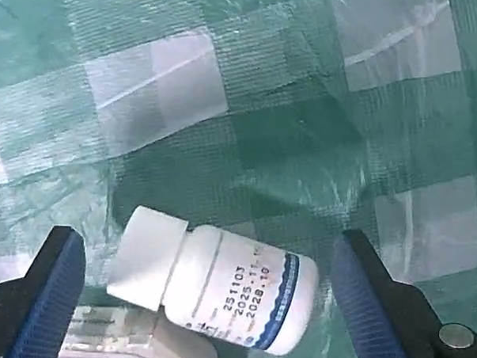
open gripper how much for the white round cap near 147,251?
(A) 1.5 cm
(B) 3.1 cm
A

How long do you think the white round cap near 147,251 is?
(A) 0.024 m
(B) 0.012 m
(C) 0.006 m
A

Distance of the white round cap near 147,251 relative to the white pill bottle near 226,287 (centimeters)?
2.1 cm

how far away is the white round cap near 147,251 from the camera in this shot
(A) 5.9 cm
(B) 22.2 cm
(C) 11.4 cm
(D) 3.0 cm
C

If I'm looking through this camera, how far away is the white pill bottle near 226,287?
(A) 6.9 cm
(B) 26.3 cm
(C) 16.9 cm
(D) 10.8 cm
D

